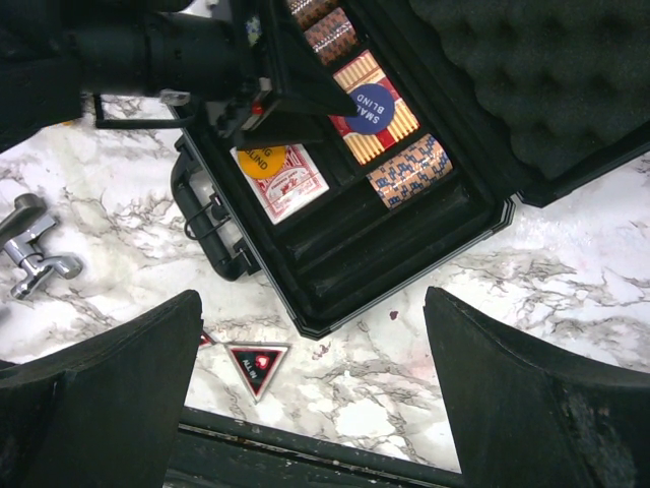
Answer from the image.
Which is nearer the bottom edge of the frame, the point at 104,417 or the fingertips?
the point at 104,417
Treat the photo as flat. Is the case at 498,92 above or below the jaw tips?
above
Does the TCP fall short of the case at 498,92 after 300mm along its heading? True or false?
false
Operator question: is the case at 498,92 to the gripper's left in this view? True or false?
false
